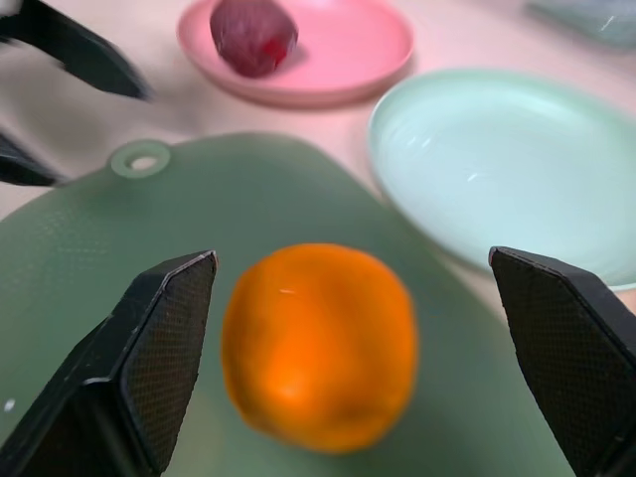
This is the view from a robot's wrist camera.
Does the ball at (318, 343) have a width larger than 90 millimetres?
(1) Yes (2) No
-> (2) No
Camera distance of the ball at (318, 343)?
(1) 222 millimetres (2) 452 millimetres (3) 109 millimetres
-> (3) 109 millimetres
